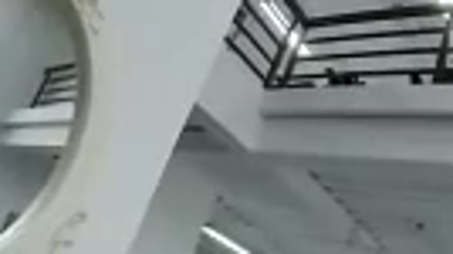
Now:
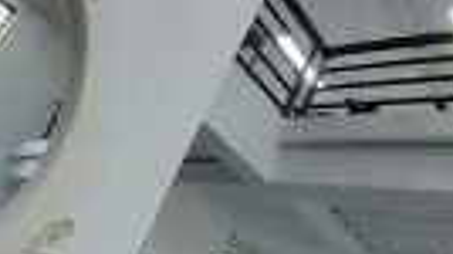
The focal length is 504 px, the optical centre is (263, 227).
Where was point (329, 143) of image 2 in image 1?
[310, 114]
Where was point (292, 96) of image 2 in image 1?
[274, 67]
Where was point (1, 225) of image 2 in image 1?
[31, 219]
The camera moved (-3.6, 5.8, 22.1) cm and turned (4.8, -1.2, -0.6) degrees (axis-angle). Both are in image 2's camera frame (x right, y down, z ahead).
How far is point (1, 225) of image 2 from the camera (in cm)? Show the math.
Same point in image 1: (31, 219)
Lens distortion: too large to triangulate
Estimated depth ≈ 68.0 cm
